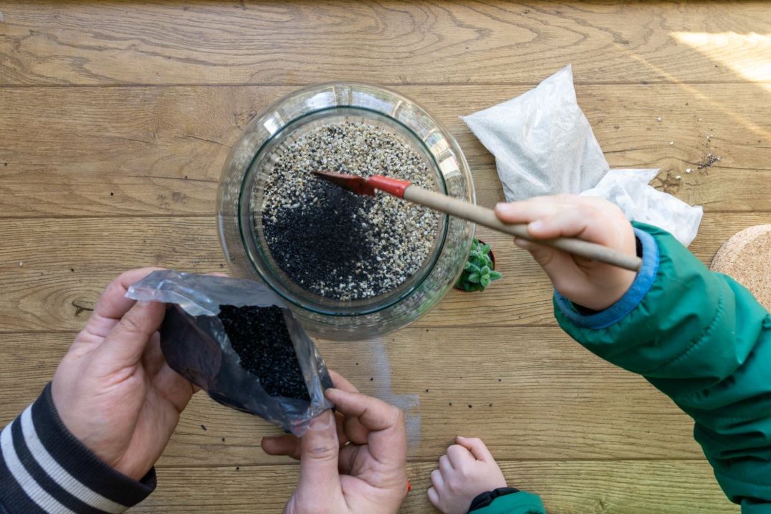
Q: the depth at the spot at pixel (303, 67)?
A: Approximately 0.724 meters.
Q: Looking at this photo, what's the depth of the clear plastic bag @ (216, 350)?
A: Approximately 0.506 meters.
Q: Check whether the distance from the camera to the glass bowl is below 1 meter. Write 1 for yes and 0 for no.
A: 1
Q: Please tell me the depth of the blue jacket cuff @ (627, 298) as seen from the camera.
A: Approximately 0.524 meters.
